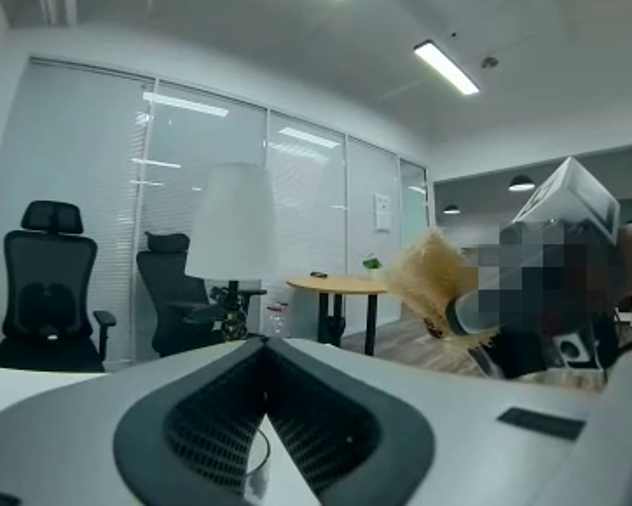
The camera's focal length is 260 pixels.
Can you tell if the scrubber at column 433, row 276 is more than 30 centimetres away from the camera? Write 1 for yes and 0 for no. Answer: 0
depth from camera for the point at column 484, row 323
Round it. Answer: Looks like 15 centimetres.
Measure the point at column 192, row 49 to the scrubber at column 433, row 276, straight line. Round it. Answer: They're about 279 centimetres apart.
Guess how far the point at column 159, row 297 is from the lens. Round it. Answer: Depth: 134 centimetres.
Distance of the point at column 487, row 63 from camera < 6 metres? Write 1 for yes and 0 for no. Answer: 1
